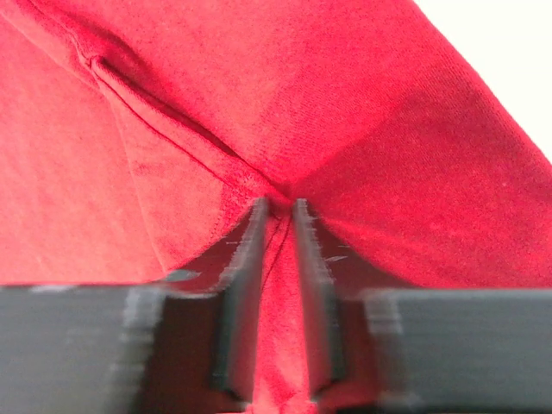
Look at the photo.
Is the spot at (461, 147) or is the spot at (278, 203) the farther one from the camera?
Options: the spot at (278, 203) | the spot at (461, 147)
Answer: the spot at (278, 203)
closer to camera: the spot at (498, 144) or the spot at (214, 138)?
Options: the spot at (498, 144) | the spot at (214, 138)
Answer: the spot at (498, 144)
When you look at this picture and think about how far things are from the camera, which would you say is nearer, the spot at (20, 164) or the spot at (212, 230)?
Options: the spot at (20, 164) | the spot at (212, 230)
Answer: the spot at (212, 230)
